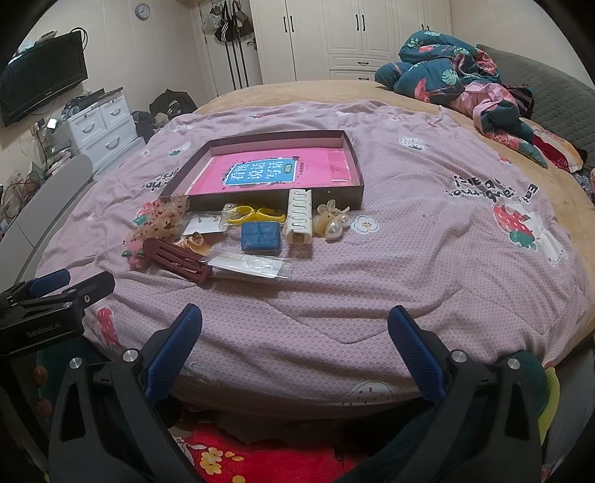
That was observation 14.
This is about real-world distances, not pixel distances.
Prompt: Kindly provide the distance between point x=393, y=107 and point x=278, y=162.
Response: The distance is about 20.6 in.

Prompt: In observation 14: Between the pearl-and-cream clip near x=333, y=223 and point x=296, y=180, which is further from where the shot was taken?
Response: I think point x=296, y=180.

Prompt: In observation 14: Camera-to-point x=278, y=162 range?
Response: It's about 15.8 in away.

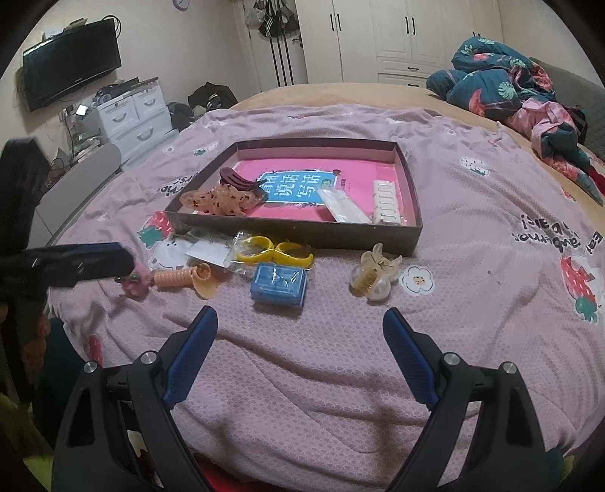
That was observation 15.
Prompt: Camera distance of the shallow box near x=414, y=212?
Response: 9.0 in or so.

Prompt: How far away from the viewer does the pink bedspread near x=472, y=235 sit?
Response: About 8.6 in from the camera.

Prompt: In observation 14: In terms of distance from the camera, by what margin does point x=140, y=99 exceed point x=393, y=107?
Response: Point x=140, y=99 is farther by 35.1 in.

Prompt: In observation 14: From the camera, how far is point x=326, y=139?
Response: Roughly 17.3 in from the viewpoint.

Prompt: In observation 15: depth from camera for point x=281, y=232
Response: It's 9.1 in away.

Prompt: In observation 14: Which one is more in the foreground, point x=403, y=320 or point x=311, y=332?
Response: Point x=403, y=320 is nearer.

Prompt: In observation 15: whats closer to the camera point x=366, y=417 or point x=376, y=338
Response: Going with point x=366, y=417.

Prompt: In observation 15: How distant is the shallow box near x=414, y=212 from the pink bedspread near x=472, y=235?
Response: Somewhere around 3.4 in.

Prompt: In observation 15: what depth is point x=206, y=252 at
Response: It's 9.3 in away.

